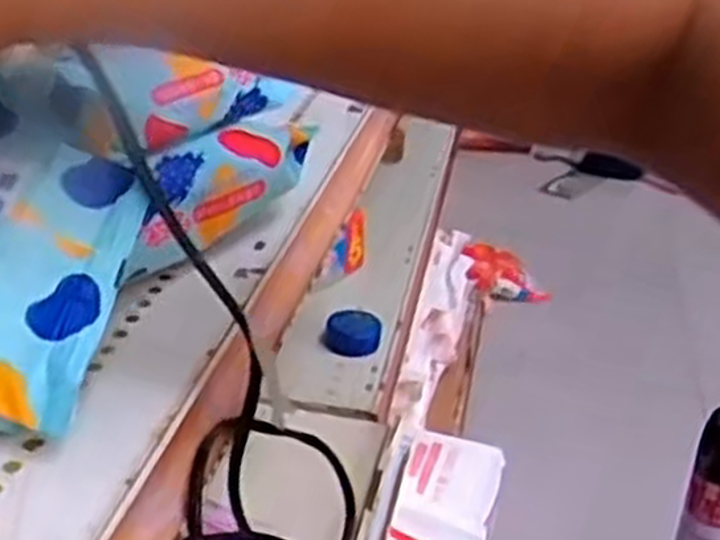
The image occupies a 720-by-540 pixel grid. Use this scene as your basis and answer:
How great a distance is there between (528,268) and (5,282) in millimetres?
1643

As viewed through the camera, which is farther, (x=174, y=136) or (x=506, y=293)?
(x=506, y=293)

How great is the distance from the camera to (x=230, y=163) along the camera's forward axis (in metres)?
0.445

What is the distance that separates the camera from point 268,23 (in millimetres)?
310

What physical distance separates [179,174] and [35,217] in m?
0.102

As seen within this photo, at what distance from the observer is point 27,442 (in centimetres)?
33.3

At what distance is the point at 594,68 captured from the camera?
32.8cm

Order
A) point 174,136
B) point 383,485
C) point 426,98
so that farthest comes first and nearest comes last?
point 383,485
point 174,136
point 426,98

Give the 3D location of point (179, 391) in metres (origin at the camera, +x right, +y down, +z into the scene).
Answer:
(-0.064, 0.043, 0.362)

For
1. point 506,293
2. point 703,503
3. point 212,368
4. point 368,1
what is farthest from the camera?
point 506,293

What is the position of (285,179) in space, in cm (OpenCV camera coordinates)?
(-3.5, -4.2, 48.0)

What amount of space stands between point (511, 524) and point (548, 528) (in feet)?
0.205

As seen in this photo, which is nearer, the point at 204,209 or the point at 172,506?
the point at 172,506

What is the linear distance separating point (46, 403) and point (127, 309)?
0.097m

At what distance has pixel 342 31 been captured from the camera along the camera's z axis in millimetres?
315

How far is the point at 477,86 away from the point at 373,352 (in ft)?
2.111

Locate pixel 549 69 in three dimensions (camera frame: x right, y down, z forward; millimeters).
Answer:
(60, -63, 329)

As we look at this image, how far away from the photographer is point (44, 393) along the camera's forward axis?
32.1 centimetres

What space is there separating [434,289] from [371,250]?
38.4cm

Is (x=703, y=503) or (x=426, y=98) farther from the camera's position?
(x=703, y=503)

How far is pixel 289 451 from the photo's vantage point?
872mm

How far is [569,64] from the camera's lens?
0.327m

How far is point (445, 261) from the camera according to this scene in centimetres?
159.8
